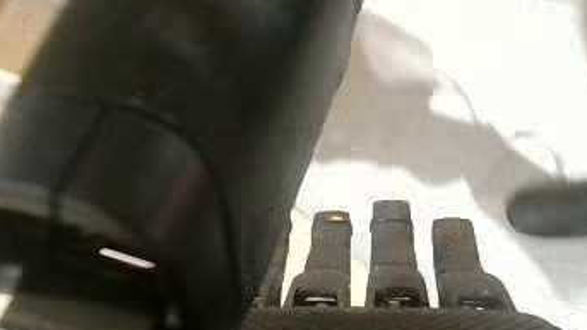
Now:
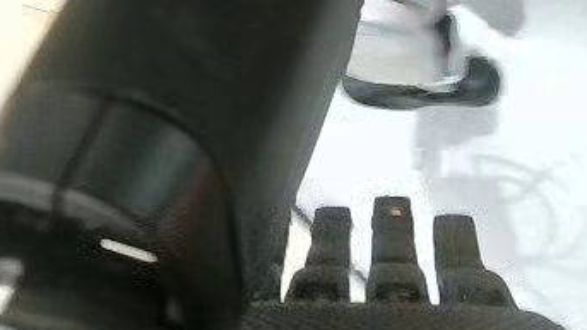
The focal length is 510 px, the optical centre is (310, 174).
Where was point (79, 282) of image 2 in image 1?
on the gripper
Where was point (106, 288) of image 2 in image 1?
on the gripper
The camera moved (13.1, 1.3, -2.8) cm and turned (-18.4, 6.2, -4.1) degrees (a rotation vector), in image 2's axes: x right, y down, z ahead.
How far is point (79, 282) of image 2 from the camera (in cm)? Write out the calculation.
In image 1: it moves with the camera, so can't triangulate
Depth ~ 5.6 cm
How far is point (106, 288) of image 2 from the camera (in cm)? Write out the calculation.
In image 1: it moves with the camera, so can't triangulate
Depth ~ 5.6 cm
